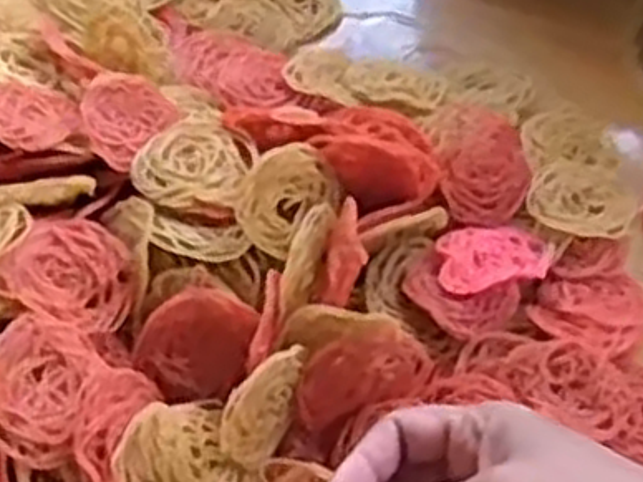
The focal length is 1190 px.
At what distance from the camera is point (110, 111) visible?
2.038ft

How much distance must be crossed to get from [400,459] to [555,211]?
239 mm

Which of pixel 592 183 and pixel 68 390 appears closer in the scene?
pixel 68 390

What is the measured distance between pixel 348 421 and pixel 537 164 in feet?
0.620

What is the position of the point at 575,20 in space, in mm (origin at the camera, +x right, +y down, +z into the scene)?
(165, -143, 759)

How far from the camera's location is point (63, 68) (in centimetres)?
66.8

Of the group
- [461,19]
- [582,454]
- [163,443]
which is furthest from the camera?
[461,19]

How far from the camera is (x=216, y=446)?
543 mm

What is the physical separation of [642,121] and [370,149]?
192 mm

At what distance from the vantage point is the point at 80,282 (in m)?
0.565

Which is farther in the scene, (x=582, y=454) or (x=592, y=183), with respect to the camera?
(x=592, y=183)

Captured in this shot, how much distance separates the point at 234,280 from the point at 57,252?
0.276ft

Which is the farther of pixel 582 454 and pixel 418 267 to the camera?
pixel 418 267

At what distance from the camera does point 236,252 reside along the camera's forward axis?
0.580 m

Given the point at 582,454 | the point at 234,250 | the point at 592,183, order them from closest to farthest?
1. the point at 582,454
2. the point at 234,250
3. the point at 592,183

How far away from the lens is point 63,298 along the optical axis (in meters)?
0.557

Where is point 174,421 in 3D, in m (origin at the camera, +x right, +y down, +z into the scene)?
(-0.065, 0.080, 0.539)

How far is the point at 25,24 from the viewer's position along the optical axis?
69.3 cm

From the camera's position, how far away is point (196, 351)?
57.1 cm

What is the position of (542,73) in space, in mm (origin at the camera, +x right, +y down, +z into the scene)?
(136, -103, 723)

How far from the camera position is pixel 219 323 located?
1.864 ft

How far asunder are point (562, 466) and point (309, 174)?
9.96 inches

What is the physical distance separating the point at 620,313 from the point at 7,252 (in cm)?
30.2
